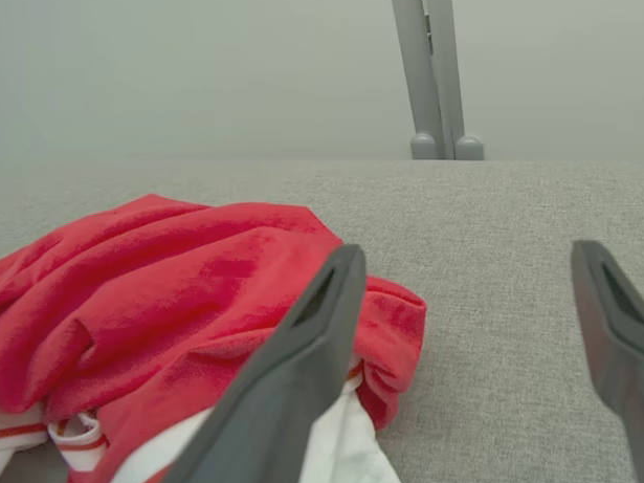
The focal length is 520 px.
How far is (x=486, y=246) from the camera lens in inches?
12.09

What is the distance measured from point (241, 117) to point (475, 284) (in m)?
0.63

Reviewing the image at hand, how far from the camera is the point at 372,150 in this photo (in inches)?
30.97

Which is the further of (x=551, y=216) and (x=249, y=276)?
(x=551, y=216)

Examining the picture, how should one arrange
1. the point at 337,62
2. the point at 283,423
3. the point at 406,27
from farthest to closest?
the point at 337,62 → the point at 406,27 → the point at 283,423

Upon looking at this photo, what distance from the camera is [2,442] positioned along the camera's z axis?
233mm

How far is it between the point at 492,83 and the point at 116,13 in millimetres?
550

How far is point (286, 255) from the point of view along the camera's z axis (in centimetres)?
22.5

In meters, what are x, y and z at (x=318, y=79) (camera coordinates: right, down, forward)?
(-0.003, -0.230, 0.748)

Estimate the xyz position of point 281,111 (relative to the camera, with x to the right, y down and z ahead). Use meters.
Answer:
(-0.058, -0.195, 0.809)

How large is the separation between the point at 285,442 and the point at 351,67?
2.285ft

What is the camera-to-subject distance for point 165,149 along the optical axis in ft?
3.11

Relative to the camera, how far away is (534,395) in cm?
22.0

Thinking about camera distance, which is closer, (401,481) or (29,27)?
(401,481)

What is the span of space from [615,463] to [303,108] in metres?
0.68

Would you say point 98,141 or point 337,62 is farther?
point 98,141

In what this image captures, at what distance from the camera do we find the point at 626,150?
60.0cm

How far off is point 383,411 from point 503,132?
0.55 m

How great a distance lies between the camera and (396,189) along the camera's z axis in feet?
1.30

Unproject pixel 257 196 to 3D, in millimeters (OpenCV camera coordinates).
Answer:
(-48, -36, 434)

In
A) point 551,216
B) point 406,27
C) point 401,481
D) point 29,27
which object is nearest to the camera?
point 401,481

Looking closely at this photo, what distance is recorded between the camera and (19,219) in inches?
19.56
